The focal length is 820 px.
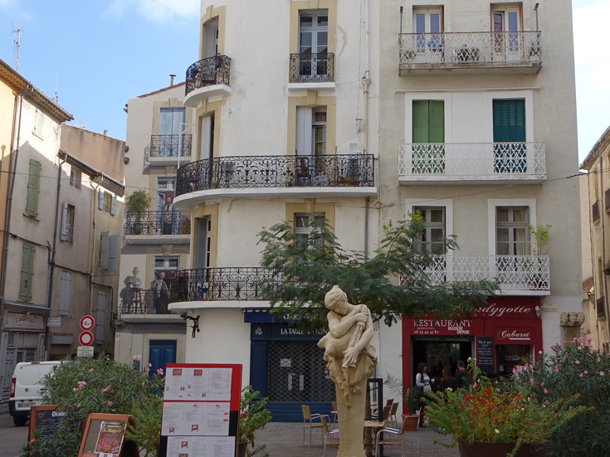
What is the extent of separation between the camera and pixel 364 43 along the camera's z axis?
23083 millimetres

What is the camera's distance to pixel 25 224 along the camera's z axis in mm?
29060

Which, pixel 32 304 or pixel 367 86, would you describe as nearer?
pixel 367 86

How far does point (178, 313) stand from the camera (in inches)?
944

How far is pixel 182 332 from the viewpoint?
2904cm

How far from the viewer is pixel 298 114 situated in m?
23.2

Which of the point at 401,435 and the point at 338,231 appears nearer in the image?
the point at 401,435

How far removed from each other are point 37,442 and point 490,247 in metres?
15.0

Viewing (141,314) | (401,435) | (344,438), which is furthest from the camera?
(141,314)

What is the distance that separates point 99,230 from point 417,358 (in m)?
19.0

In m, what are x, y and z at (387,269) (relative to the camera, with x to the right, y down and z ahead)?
(1.48, 0.73, 14.81)

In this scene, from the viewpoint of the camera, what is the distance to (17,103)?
1122 inches

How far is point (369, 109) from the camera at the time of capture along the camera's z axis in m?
22.7

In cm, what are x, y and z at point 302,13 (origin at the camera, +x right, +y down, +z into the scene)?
(-7, -621, 2371)

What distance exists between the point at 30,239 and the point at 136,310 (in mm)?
4805

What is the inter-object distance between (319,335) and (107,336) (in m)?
19.9

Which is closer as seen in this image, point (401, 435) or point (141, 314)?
point (401, 435)

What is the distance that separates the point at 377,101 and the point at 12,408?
12.8 meters

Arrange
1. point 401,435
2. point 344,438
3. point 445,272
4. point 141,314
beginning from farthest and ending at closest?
point 141,314, point 445,272, point 401,435, point 344,438

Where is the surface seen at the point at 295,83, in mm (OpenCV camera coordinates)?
(-275, -4066, 23011)

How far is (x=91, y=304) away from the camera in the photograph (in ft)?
116

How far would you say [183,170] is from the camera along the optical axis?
2386 cm

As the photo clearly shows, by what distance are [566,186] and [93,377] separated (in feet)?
52.0
